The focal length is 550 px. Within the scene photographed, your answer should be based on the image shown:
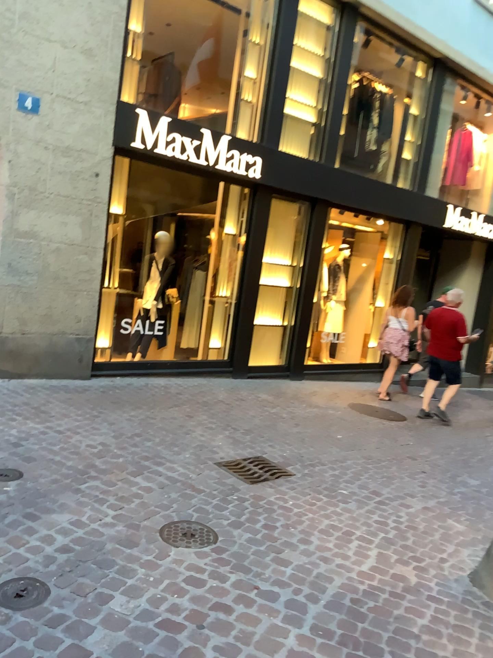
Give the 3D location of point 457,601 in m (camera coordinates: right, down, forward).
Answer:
(0.96, 1.26, 2.47)

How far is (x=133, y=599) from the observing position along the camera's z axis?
213 centimetres

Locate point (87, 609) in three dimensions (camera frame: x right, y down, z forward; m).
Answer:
(-0.59, 1.07, 2.03)

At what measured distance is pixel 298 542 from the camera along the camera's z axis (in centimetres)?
285

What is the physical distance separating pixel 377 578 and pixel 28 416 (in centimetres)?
277

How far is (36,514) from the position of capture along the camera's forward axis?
269 centimetres

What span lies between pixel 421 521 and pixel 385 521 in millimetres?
257

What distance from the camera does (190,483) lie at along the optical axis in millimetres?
3441

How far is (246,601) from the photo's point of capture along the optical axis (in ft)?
7.26

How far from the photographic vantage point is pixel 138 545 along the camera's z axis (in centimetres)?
256

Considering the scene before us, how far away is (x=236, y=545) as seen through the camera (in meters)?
2.72

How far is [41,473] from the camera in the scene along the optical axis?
10.4 feet

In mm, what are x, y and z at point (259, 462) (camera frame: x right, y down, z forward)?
(103, 1051, 4078)

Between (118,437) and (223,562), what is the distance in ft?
5.81

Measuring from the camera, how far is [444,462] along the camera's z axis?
4719 millimetres
